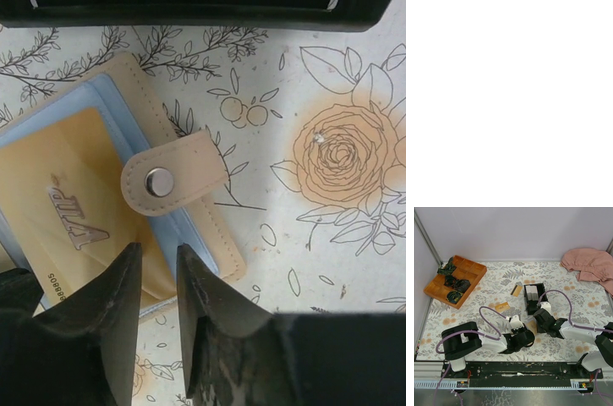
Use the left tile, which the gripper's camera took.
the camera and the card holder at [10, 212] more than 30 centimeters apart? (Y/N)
N
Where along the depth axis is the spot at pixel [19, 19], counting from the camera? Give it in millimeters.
approximately 109 millimeters
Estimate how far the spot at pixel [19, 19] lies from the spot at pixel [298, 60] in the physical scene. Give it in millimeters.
approximately 101 millimeters
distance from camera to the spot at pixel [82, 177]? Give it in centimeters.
approximately 14.5 centimeters
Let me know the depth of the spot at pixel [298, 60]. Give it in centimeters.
approximately 14.6 centimeters
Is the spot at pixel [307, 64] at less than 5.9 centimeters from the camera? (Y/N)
N
